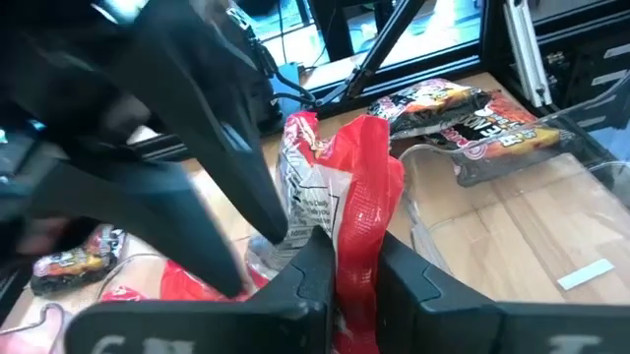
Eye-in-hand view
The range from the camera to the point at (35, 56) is 4.2 inches.
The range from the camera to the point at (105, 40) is 4.3 inches.
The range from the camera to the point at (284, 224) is 4.6 inches.
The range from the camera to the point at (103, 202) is 4.6 inches.
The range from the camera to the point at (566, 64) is 18.8 inches.
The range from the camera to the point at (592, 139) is 13.7 inches.
